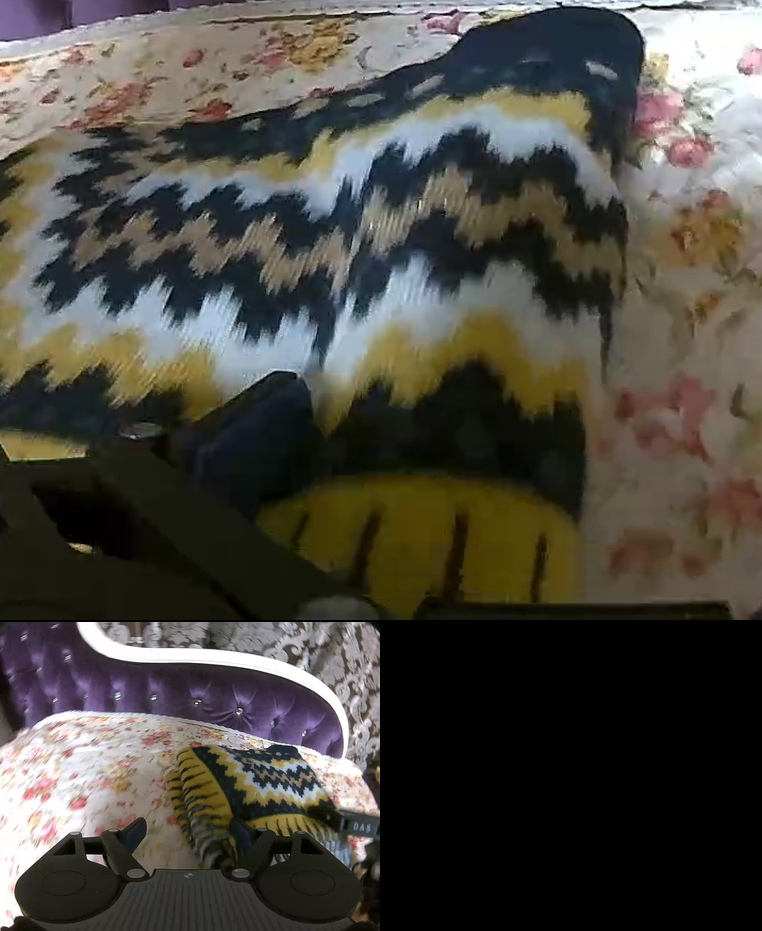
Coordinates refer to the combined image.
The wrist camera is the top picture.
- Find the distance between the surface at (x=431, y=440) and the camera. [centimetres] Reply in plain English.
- The distance from the camera to the surface at (x=431, y=440) is 11.3 cm.
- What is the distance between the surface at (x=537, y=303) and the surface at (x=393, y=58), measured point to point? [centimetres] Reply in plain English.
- Going straight from the surface at (x=537, y=303) to the surface at (x=393, y=58) covers 19.6 cm.
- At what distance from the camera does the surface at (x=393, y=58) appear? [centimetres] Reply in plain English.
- Looking through the camera, the surface at (x=393, y=58) is about 29.9 cm away.
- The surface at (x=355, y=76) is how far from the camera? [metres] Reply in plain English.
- The estimated depth of the surface at (x=355, y=76) from the camera is 0.300 m.
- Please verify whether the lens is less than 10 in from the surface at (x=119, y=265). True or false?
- true
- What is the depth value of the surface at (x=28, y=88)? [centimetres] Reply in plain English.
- Relative to the camera, the surface at (x=28, y=88) sits at a depth of 41.2 cm.
